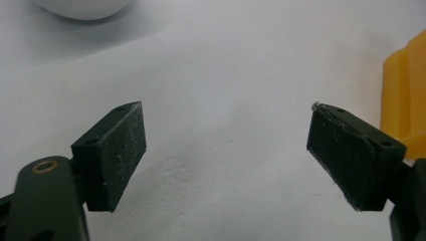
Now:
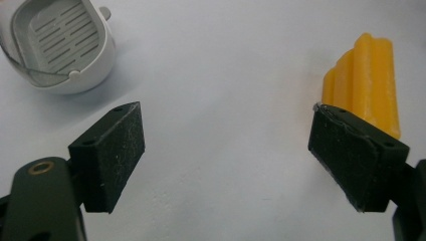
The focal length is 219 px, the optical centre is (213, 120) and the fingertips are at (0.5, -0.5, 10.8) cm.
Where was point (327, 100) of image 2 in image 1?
[394, 87]
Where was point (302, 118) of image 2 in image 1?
[361, 102]
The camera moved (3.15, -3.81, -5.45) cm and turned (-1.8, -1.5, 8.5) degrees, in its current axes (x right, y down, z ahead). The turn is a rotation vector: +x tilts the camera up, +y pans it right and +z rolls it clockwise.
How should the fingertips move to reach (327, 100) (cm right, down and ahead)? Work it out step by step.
In image 1: (394, 87)
Lens distortion: small
Without the rotation = (394, 87) rotated by (1.8, 1.5, -8.5) degrees = (398, 51)
Disparity in x = 398 - 327 = 71 px
Pixels from centre = 398 - 213 = 185 px
Depth = (focal length × move right - pixels from centre × move ahead) / disparity = (219 × 3.15 - 185 × (-5.45)) / 71 = (689.85 - (-1008.25)) / 71 = 1698.1 / 71 = 23.9 cm
Right of the camera = (x - centre x) × depth / focal length = (327 - 213) × 23.9 / 219 = 12.4 cm
Down from the camera = (y - centre y) × depth / focal length = (100 - 120) × 23.9 / 219 = -2.2 cm
From the fingertips = (right, down, depth) - fingertips = (12.4, -2.2, 23.9) - (0.5, -0.5, 10.8) = (11.9, -1.7, 13.1) cm
Between the fingers? no
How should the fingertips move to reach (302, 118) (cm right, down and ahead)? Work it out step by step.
In image 1: (361, 102)
Lens distortion: small
Without the rotation = (361, 102) rotated by (1.8, 1.5, -8.5) degrees = (365, 72)
Disparity in x = 365 - 302 = 63 px
Pixels from centre = 365 - 213 = 152 px
Depth = (focal length × move right - pixels from centre × move ahead) / disparity = (219 × 3.15 - 152 × (-5.45)) / 63 = (689.85 - (-828.4)) / 63 = 1518.25 / 63 = 24.1 cm
Right of the camera = (x - centre x) × depth / focal length = (302 - 213) × 24.1 / 219 = 9.8 cm
Down from the camera = (y - centre y) × depth / focal length = (118 - 120) × 24.1 / 219 = -0.2 cm
From the fingertips = (right, down, depth) - fingertips = (9.8, -0.2, 24.1) - (0.5, -0.5, 10.8) = (9.3, 0.3, 13.3) cm
Between the fingers? no
